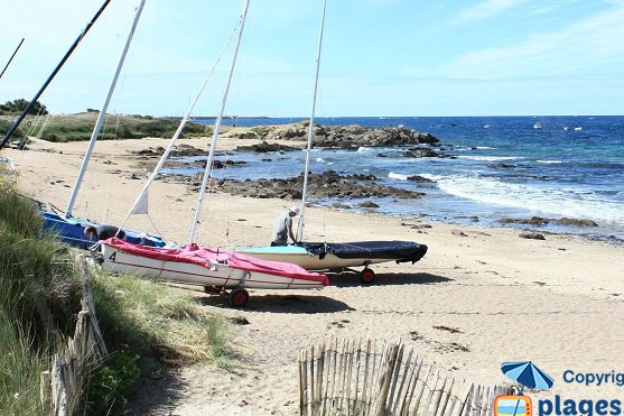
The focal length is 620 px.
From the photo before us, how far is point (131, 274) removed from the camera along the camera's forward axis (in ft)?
37.8

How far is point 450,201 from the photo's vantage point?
34.9 meters

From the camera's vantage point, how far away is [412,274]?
1736cm

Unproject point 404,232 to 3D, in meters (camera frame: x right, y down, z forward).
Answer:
(3.69, 0.98, 24.71)

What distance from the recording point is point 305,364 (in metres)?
7.12

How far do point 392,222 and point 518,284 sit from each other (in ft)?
35.9

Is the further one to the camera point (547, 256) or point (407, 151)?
point (407, 151)

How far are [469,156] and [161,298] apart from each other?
6307cm

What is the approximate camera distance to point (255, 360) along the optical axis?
939cm

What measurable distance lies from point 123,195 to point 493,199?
795 inches

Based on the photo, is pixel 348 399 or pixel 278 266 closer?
pixel 348 399

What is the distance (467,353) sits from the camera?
1089cm

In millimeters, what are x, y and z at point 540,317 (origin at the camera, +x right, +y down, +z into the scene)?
(5018, 2410, 13666)

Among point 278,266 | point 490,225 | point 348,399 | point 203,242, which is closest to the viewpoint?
point 348,399

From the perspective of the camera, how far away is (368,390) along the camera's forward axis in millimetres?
6631

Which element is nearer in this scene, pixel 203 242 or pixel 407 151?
pixel 203 242

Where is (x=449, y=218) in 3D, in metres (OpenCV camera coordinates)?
(6.54, 0.48, 29.55)

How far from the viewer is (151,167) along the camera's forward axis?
160 ft

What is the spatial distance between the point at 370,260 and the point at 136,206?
6.09 m

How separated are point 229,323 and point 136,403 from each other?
392 cm

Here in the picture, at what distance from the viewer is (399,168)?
2131 inches

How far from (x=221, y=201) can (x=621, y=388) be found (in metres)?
24.7

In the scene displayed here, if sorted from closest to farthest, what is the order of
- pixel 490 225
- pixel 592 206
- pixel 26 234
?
pixel 26 234, pixel 490 225, pixel 592 206
